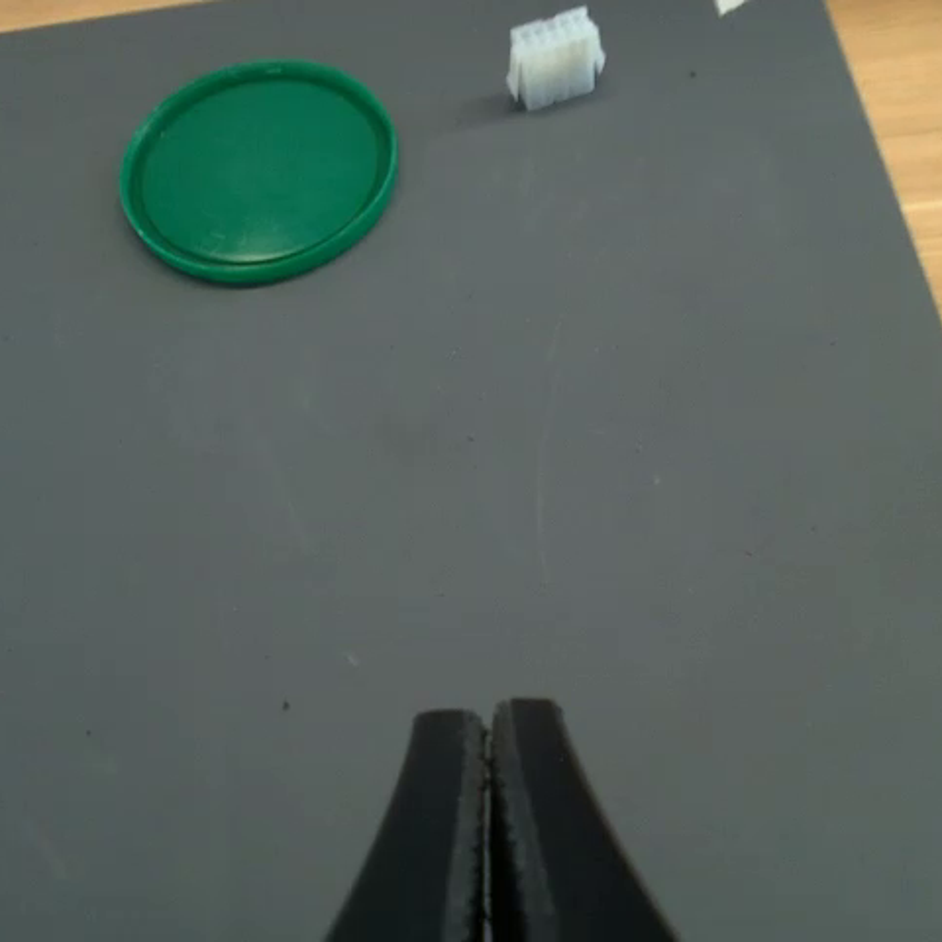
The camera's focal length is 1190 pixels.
If the gripper fingers can only open to 2.4 inches, is the green lid @ (260, 171) too wide to fit between them?
Answer:
yes
For the green lid @ (260, 171) to reach the location of the small white terminal @ (556, 61), what distances along the camera's left/right, up/down and forward/back are needed? Give it in inches.
Answer:
3.7 inches to the right, 1.2 inches up and 0.3 inches back
